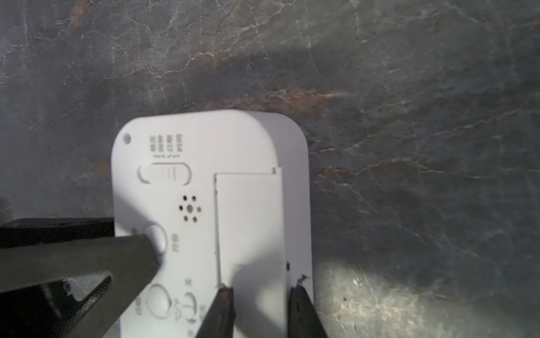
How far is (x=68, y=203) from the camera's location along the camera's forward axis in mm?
198

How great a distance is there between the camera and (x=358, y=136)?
0.124 m

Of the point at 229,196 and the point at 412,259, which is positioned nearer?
the point at 229,196

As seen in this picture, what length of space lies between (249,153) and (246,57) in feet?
0.222

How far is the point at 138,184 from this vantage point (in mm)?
109

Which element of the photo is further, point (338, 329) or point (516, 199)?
point (338, 329)

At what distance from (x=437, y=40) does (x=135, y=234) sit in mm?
140

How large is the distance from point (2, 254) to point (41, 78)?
16.8 cm

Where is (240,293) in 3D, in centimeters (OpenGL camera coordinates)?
(-1.0, -3.8, -9.6)

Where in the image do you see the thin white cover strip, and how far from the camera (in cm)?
(250, 215), 9.2 cm

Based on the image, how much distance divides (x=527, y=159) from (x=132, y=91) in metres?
0.194

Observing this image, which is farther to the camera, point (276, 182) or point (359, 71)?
point (359, 71)

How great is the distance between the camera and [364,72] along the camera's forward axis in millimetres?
120

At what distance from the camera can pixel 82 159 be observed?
0.188 meters

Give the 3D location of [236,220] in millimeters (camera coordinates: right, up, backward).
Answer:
(-11, -16, -94)

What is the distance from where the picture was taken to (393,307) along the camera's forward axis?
12.7cm

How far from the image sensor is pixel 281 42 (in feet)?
0.429

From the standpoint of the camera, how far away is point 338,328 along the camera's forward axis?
13.6 cm
